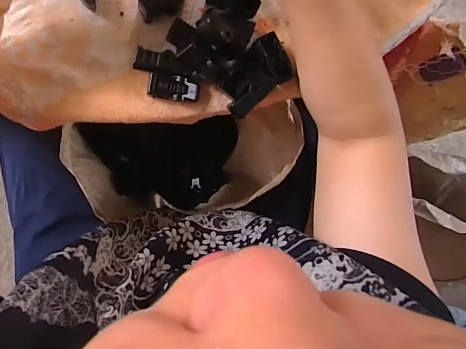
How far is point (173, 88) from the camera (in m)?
0.31
